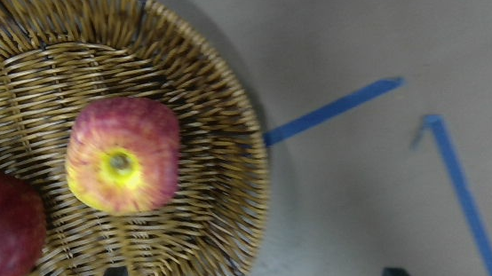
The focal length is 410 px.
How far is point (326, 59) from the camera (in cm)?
24.9
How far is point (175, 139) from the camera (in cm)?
21.7
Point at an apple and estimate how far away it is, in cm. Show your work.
Position in the image: (123, 145)
Opposite edges: (122, 98), (122, 214)
Size in the image = 214 − 98 = 116 px
True size ≈ 6.2 cm
Depth = focal length × true size ÷ size in the image = 410 × 6.2 ÷ 116 = 21.9 cm
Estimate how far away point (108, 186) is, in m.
0.210
